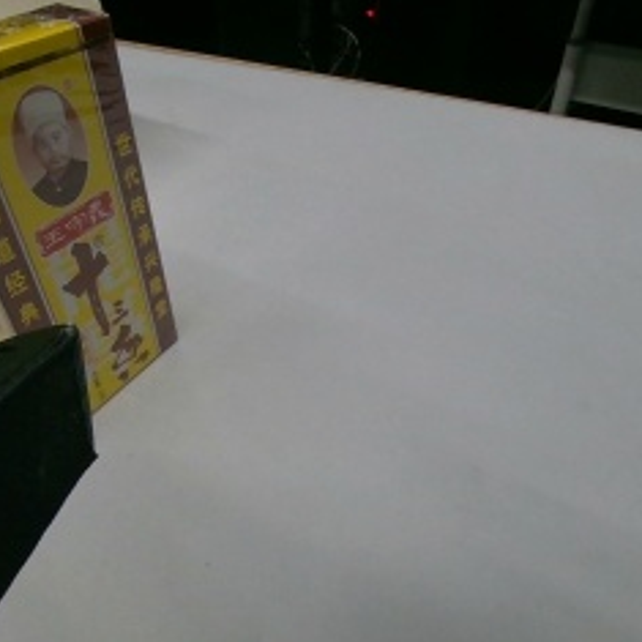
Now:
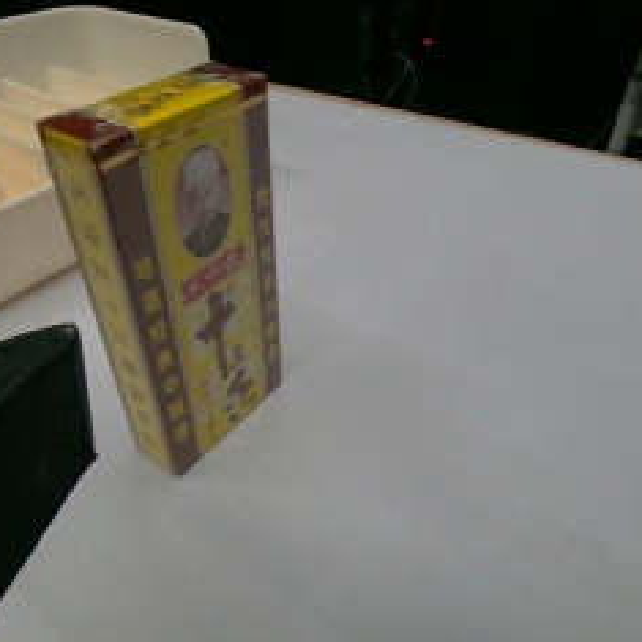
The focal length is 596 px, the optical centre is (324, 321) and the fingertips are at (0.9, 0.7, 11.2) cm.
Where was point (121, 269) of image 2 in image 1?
out of view
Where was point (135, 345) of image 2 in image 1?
out of view
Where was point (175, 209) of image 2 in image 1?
[16, 154]
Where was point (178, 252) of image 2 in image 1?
[28, 200]
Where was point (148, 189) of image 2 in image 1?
out of view
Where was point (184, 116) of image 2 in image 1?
[11, 54]
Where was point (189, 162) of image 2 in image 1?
[26, 104]
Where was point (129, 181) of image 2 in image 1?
out of view
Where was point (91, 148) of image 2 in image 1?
out of view
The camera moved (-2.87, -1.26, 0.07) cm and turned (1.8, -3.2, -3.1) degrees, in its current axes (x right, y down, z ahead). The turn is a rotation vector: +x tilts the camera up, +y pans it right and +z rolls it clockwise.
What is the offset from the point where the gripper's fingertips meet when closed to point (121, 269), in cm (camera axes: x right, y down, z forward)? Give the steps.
Match in image 1: out of view, so can't triangulate
Estimated depth ≈ 14.9 cm
Right of the camera = (x − centre x) × depth ÷ focal length = (121 − 324) × 14.9 ÷ 596 = -5.1 cm
Down from the camera = (y − centre y) × depth ÷ focal length = (269 − 321) × 14.9 ÷ 596 = -1.3 cm
From the fingertips = (right, down, depth) − fingertips = (-5.1, -1.3, 14.9) − (0.9, 0.7, 11.2) = (-6.0, -2.0, 3.7) cm
Is that point where the fingertips would close? no
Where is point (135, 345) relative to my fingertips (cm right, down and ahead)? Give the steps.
Match in image 1: out of view, so can't triangulate
Estimated depth ≈ 16.8 cm
Right of the camera = (x − centre x) × depth ÷ focal length = (135 − 324) × 16.8 ÷ 596 = -5.3 cm
Down from the camera = (y − centre y) × depth ÷ focal length = (345 − 321) × 16.8 ÷ 596 = 0.7 cm
From the fingertips = (right, down, depth) − fingertips = (-5.3, 0.7, 16.8) − (0.9, 0.7, 11.2) = (-6.2, 0.0, 5.6) cm
Is that point where the fingertips would close? no
